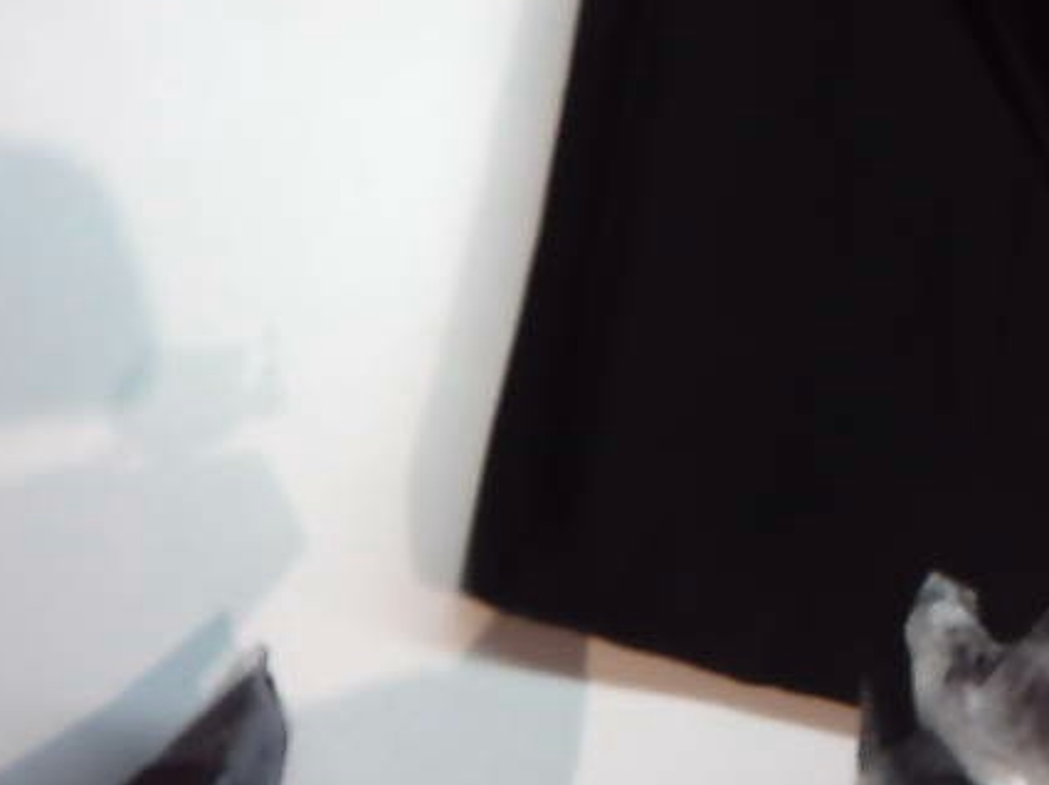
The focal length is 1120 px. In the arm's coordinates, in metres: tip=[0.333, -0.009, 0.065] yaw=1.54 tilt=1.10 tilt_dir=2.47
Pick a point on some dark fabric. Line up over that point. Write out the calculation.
Dark fabric: at (939, 262)
Spot straight below the gripper: (313, 680)
Error right in the picture ≈ 0.132 m
Error up in the picture ≈ 0.076 m
Picture right, in the arm's axes = (cos(yaw), sin(yaw)) = (cos(1.54), sin(1.54)) = (0.031, 1.000)
Picture up, in the arm's axes = (-sin(yaw), cos(yaw)) = (-1.000, 0.031)
Move = error right × picture right + error up × picture up = 0.132 × (0.031, 1.000) + 0.076 × (-1.000, 0.031) = (-0.072, 0.134) m
Target = tip + move = (0.333, -0.009) + (-0.072, 0.134) = (0.261, 0.125) m
Length of the move = √((-0.072)² + 0.134²) = 0.152 m
Lined up before the move (within 0.02 m)? 0.152 ≥ 0.02, so no
